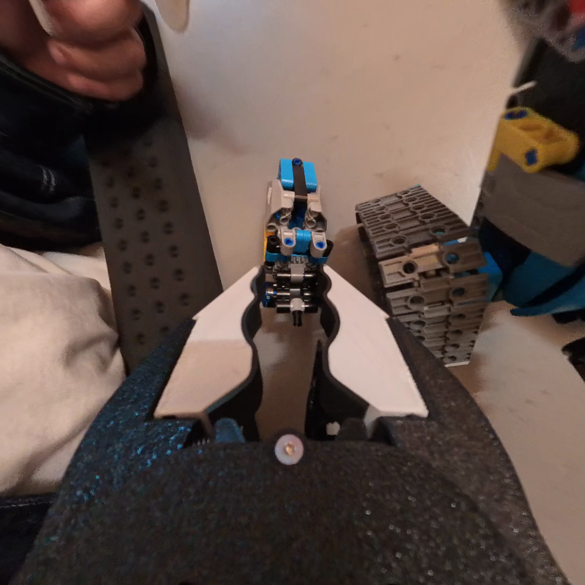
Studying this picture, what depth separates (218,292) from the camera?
21.1 centimetres

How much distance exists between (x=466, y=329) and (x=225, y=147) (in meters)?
0.233

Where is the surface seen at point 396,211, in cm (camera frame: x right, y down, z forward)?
(5.5, -4.2, 12.9)

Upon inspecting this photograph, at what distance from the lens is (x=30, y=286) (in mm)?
173

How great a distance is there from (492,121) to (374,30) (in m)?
0.117

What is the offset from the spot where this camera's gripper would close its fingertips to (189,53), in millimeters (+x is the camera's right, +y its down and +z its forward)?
(-100, -217, 86)

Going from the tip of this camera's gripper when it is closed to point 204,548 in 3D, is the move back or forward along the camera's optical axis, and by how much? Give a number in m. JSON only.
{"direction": "back", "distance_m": 0.113}

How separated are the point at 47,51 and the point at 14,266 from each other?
15.6 cm

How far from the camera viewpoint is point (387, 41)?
0.190 meters

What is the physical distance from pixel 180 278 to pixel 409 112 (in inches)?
8.65

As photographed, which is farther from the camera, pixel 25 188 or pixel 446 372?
pixel 25 188

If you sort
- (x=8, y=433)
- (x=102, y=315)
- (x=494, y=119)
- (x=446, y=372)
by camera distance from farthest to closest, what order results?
1. (x=102, y=315)
2. (x=494, y=119)
3. (x=8, y=433)
4. (x=446, y=372)

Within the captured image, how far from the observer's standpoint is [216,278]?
0.702 ft

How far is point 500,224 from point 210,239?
20.1cm

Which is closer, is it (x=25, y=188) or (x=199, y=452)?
(x=199, y=452)

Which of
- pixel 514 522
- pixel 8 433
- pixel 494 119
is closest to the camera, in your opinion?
pixel 514 522

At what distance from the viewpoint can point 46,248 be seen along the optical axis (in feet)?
0.836

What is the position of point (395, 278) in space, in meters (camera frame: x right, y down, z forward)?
(0.043, -0.006, 0.103)

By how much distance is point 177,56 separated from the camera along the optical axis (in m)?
0.242

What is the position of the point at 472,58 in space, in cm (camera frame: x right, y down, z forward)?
(12.7, -16.5, 17.3)

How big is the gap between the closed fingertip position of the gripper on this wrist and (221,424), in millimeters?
106

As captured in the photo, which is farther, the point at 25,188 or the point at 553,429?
the point at 25,188

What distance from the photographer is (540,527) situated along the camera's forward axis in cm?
15.1

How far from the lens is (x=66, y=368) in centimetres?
17.1

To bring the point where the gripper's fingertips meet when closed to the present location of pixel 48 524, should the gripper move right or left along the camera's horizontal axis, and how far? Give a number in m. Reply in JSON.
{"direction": "left", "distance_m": 0.044}

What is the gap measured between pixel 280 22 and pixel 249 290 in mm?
258

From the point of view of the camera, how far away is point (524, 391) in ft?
0.513
